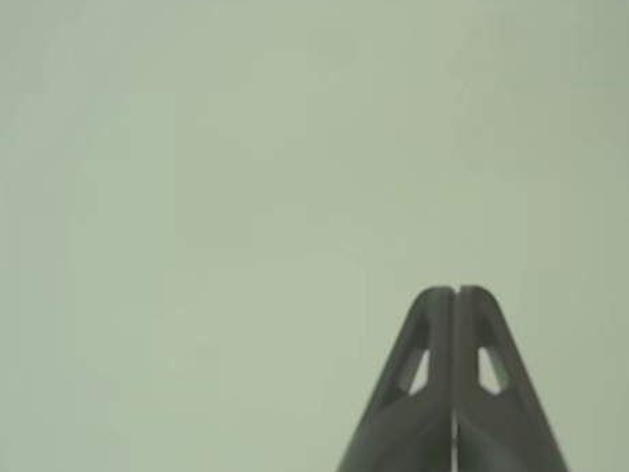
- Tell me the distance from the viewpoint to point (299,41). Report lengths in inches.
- 22.6 inches
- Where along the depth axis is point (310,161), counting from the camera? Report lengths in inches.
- 24.1 inches
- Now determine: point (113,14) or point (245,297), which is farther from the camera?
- point (245,297)
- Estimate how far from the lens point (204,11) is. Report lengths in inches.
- 22.4 inches
